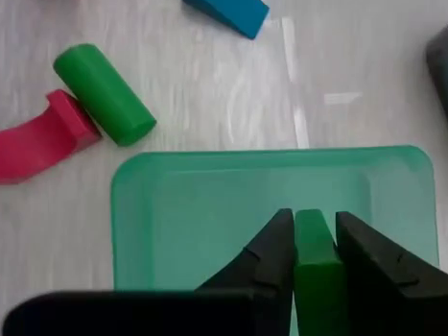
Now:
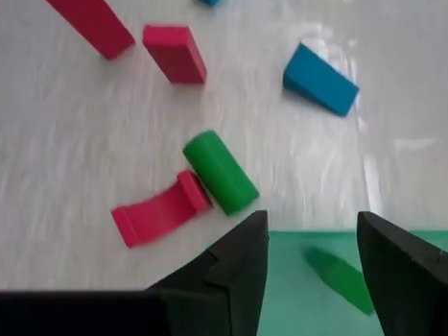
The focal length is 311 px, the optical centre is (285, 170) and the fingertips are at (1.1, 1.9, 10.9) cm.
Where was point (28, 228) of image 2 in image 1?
out of view
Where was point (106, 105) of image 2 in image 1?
out of view
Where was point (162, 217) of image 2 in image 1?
[33, 149]
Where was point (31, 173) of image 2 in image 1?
out of view
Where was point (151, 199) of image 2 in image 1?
[14, 128]
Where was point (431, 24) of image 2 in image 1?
out of view
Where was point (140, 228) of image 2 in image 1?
[2, 164]
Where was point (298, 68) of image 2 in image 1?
out of view
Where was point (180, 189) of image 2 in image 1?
[54, 114]
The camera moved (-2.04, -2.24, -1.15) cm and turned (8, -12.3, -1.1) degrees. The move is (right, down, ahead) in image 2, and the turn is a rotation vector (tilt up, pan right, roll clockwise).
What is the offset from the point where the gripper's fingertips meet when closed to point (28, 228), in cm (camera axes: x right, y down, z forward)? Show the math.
Same point in image 1: out of view, so can't triangulate
Estimated depth ≈ 24.9 cm
Right of the camera ≈ -20.9 cm
Down from the camera ≈ 4.6 cm
From the fingertips = (right, down, depth) − fingertips = (-20.9, 4.6, 24.9) − (1.1, 1.9, 10.9) = (-22.0, 2.7, 14.0) cm
If I closed now, would that point be between the fingertips? no
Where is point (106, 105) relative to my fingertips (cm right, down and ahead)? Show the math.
Same point in image 1: out of view, so can't triangulate
Estimated depth ≈ 26.6 cm
Right of the camera ≈ -15.5 cm
Down from the camera ≈ -5.7 cm
From the fingertips = (right, down, depth) − fingertips = (-15.5, -5.7, 26.6) − (1.1, 1.9, 10.9) = (-16.6, -7.6, 15.7) cm
If I closed now, would that point be between the fingertips? no
